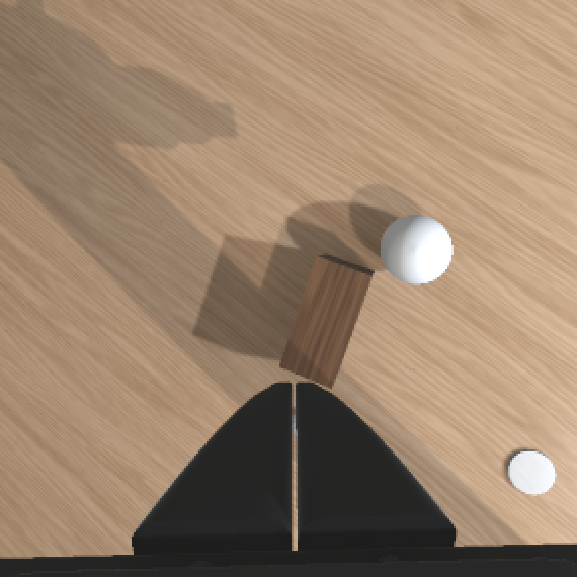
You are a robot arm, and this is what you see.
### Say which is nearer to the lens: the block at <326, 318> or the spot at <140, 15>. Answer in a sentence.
Between the block at <326, 318> and the spot at <140, 15>, the lens is nearest to the block at <326, 318>.

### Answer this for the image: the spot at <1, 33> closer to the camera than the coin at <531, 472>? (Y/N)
N

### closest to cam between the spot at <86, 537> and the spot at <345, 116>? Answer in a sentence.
Comparing how far the spot at <86, 537> and the spot at <345, 116> are from the camera, the nearer is the spot at <345, 116>.

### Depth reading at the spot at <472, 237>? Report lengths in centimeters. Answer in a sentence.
Relative to the camera, the spot at <472, 237> sits at a depth of 26.8cm.

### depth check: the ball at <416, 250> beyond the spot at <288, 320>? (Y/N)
N

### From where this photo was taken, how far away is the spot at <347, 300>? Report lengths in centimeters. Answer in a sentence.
The picture puts the spot at <347, 300> at a depth of 25.6cm.

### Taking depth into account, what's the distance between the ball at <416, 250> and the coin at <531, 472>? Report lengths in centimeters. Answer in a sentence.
The distance from the ball at <416, 250> to the coin at <531, 472> is 15.0cm.

